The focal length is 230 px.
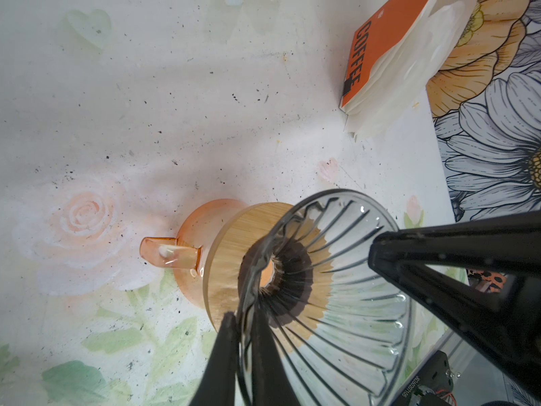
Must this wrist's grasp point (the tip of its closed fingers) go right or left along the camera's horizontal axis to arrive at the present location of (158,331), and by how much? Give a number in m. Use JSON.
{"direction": "left", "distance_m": 0.095}

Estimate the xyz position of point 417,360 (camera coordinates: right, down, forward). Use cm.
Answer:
(23.8, 24.2, 41.5)

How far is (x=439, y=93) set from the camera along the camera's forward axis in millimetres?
511

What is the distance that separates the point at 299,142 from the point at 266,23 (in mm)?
142

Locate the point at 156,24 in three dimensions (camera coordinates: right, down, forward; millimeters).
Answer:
(-114, -166, 211)

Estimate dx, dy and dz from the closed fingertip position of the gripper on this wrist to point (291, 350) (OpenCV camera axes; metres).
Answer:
(0.024, 0.038, 0.052)

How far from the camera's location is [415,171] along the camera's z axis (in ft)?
1.413

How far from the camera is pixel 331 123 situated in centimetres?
32.9

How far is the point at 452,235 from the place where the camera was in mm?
120

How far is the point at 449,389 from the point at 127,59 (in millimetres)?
639

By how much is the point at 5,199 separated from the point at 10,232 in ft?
0.079

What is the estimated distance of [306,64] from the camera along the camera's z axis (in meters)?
0.309

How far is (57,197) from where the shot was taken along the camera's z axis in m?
0.169

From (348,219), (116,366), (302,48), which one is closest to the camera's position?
(348,219)

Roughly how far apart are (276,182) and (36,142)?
228 mm

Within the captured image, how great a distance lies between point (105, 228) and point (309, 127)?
0.259 meters

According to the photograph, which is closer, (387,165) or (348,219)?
(348,219)

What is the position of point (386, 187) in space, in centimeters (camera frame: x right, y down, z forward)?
(18.4, -2.4, 39.0)

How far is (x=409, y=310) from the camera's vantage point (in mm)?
143

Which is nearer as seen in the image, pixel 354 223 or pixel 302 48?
pixel 354 223

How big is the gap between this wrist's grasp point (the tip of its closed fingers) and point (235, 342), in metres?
0.016

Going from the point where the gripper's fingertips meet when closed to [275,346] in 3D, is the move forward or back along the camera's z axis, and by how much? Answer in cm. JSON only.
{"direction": "back", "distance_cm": 2.0}

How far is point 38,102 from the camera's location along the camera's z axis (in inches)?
6.42

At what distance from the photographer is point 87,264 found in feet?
0.590

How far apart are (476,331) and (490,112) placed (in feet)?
1.657

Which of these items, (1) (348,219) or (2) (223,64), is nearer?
(1) (348,219)

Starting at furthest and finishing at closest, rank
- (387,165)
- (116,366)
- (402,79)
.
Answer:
(387,165) > (402,79) > (116,366)
